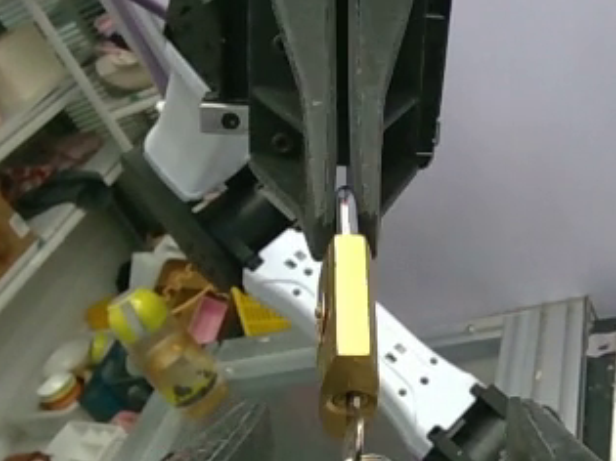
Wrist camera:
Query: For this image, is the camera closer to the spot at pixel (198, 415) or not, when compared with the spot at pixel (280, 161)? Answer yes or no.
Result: No.
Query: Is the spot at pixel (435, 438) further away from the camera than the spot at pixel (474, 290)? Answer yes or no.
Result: No.
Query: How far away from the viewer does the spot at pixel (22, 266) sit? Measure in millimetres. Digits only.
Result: 2357
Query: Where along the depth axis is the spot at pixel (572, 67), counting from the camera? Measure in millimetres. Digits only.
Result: 665
